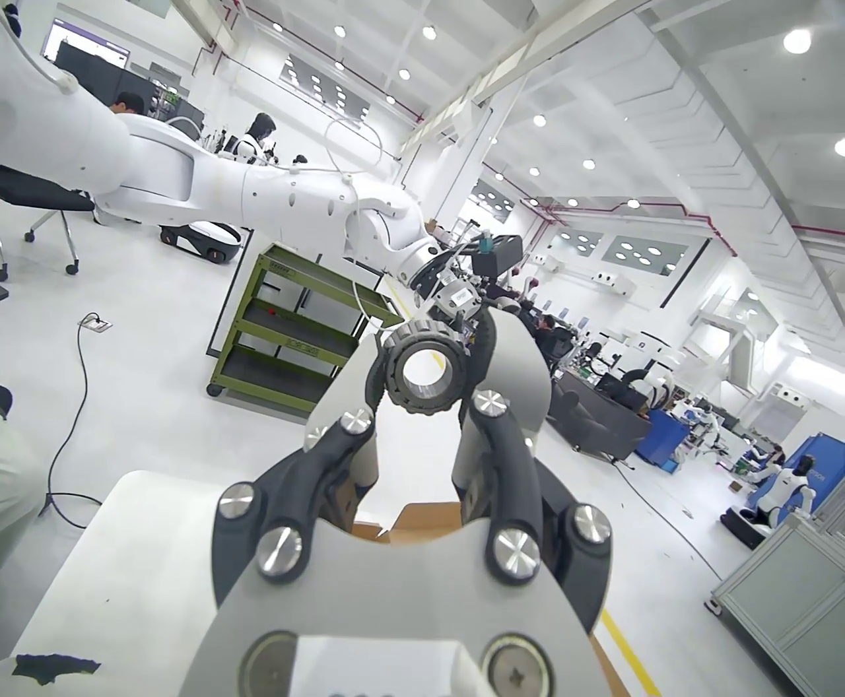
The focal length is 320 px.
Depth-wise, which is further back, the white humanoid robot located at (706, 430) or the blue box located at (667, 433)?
The white humanoid robot.
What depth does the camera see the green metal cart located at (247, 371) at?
1578 millimetres.
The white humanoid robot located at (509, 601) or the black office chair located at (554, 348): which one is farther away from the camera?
The black office chair.
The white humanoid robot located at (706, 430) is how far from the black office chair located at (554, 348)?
3764 millimetres.
